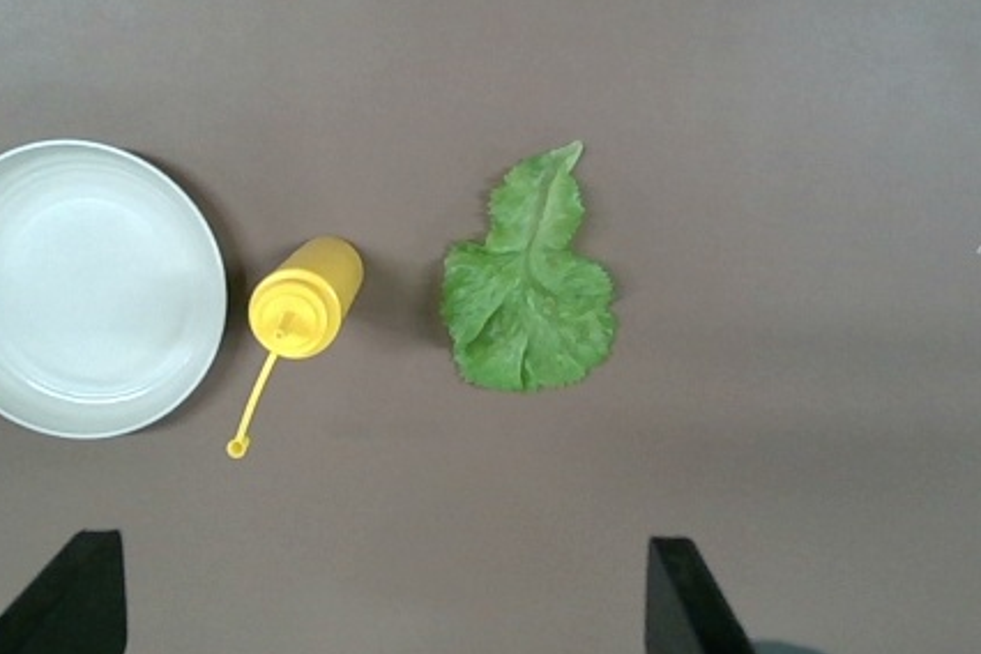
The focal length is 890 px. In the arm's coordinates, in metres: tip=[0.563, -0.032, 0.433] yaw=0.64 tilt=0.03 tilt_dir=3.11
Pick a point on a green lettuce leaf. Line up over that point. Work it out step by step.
Green lettuce leaf: pixel (526, 305)
Where the gripper would land: (443, 261)
Error right in the image ≈ 0.054 m
Error up in the image ≈ -0.029 m
Image right, in the arm's axes = (cos(yaw), sin(yaw)) = (cos(0.64), sin(0.64)) = (0.802, 0.597)
Image up, in the arm's axes = (-sin(yaw), cos(yaw)) = (-0.597, 0.802)
Move = error right × image right + error up × image up = 0.054 × (0.802, 0.597) + (-0.029) × (-0.597, 0.802) = (0.061, 0.009) m
New position = tip + move = (0.563, -0.032) + (0.061, 0.009) = (0.624, -0.023) m
Distance to move = √(0.061² + 0.009²) = 0.062 m
Already lined up (within 0.02 m)? 0.062 ≥ 0.02, so no
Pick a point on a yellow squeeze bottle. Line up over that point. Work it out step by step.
Yellow squeeze bottle: pixel (300, 300)
Where the gripper would land: (443, 261)
Error right in the image ≈ -0.068 m
Error up in the image ≈ -0.001 m
Image right, in the arm's axes = (cos(yaw), sin(yaw)) = (cos(0.64), sin(0.64)) = (0.802, 0.597)
Image up, in the arm's axes = (-sin(yaw), cos(yaw)) = (-0.597, 0.802)
Move = error right × image right + error up × image up = -0.068 × (0.802, 0.597) + (-0.001) × (-0.597, 0.802) = (-0.054, -0.041) m
New position = tip + move = (0.563, -0.032) + (-0.054, -0.041) = (0.509, -0.073) m
Distance to move = √((-0.054)² + (-0.041)²) = 0.068 m
Already lined up (within 0.02 m)? 0.068 ≥ 0.02, so no
